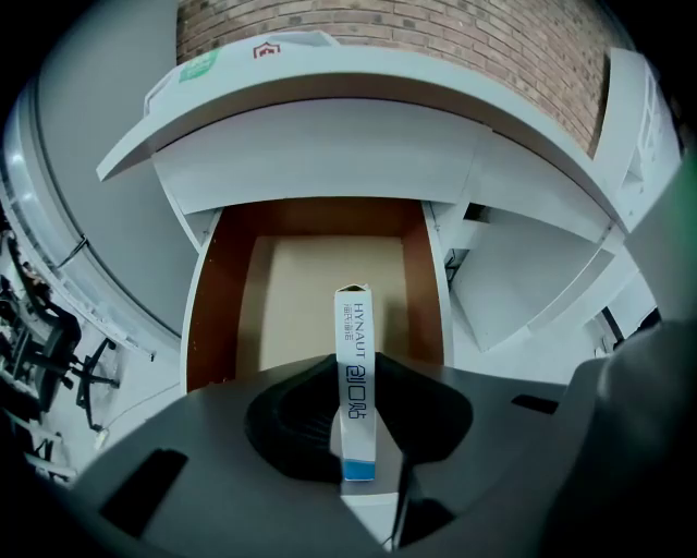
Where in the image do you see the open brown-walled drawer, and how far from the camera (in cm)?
[219,293], 20.5 cm

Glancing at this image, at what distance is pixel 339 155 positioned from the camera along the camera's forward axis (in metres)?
0.115

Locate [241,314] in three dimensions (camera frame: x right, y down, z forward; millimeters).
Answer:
(-189, 63, 252)

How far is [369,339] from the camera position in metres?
0.093

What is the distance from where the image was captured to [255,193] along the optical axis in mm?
139

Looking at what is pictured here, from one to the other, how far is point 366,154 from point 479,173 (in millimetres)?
108

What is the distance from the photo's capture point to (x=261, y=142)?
97 millimetres

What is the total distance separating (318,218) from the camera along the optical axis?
0.260 metres

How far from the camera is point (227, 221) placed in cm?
21.3

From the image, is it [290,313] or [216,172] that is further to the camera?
[290,313]

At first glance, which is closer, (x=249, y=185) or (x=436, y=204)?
(x=249, y=185)

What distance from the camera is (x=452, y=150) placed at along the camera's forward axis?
102 millimetres

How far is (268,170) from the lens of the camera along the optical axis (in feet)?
0.395

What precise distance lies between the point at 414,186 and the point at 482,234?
2.204 ft

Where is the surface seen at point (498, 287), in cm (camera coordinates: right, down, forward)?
(60.3, 3.6, 53.9)

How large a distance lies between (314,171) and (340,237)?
6.69 inches

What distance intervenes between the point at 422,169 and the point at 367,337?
143mm

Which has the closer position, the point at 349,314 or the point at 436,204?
the point at 349,314
